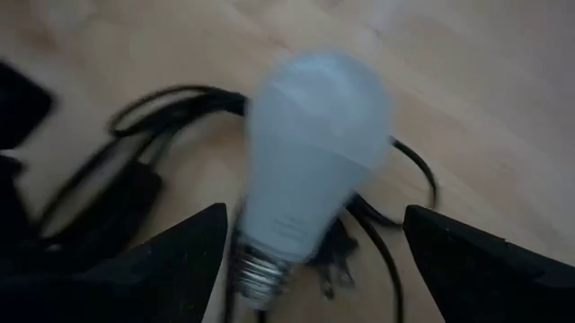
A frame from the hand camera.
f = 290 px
* **wrist-cam vertical offset from the gripper axis to the bulb:** 3.5 cm up
